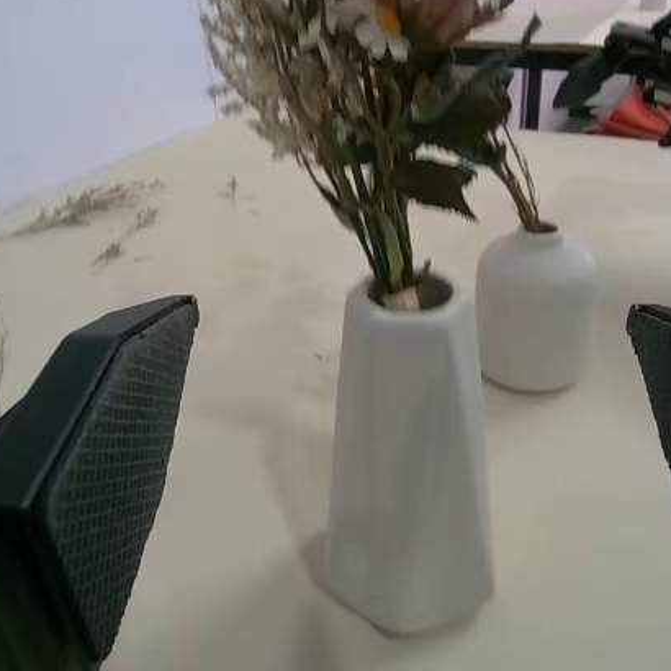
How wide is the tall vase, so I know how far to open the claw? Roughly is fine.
roughly 0.05 m
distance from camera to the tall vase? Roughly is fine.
Its depth is about 0.20 m.
